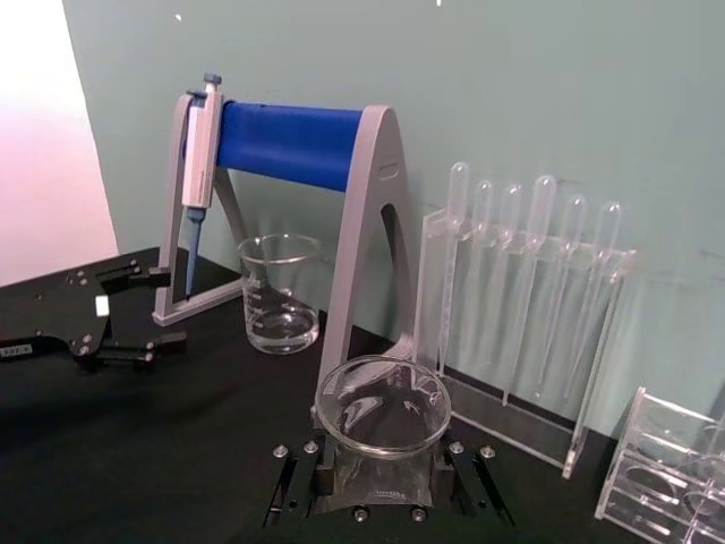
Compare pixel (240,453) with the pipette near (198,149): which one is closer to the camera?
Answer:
The nearer one is pixel (240,453).
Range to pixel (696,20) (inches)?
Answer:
It's about 11.0 inches away.
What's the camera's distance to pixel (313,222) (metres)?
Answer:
Around 0.569 metres.
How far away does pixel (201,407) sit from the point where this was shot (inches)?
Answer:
I'd say 16.5 inches.
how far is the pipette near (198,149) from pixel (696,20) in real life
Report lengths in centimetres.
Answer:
Around 41.7 centimetres.
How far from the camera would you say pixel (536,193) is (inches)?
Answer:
About 12.4 inches.
